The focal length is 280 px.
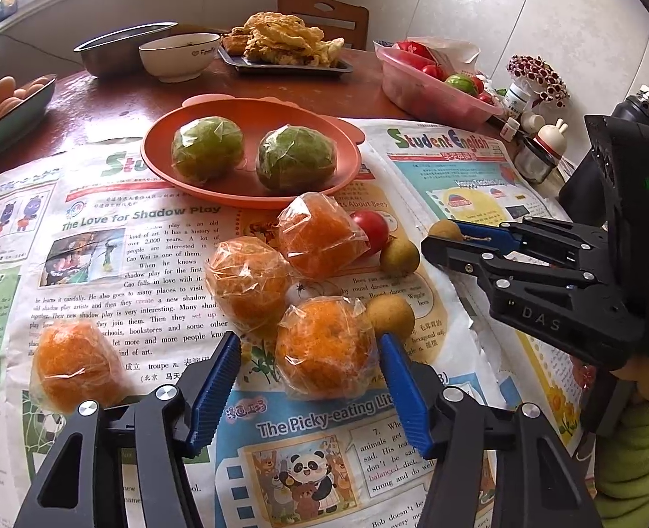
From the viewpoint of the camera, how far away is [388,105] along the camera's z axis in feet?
1.155

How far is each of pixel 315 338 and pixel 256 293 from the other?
0.030m

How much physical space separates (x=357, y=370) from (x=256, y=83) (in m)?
0.362

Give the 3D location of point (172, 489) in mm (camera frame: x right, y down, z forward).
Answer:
(-31, 48, 39)

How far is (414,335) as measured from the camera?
0.485 ft

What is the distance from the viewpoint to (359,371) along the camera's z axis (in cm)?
9.9

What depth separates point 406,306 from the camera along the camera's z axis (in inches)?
5.15

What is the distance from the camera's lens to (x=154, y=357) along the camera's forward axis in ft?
0.355

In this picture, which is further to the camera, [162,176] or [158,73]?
[158,73]

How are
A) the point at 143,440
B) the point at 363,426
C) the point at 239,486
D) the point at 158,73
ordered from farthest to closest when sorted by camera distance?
1. the point at 158,73
2. the point at 363,426
3. the point at 239,486
4. the point at 143,440

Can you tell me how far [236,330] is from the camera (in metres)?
0.128

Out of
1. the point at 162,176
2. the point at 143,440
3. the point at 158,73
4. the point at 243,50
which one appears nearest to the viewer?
the point at 143,440

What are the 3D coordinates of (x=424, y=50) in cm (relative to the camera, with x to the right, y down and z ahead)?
(18.9, -39.0, 38.7)

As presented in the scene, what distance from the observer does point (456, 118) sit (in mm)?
316

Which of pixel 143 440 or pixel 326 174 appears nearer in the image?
pixel 143 440

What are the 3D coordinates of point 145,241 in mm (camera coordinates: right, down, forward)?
(-102, -13, 139)

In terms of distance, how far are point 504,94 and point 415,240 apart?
28.76 inches

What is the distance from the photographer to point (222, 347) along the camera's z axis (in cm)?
10.1

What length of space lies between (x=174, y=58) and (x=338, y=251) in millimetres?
328

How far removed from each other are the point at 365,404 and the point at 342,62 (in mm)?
495

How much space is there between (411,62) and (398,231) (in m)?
0.403

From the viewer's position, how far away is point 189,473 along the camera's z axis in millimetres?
83

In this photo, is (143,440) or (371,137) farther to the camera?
(371,137)
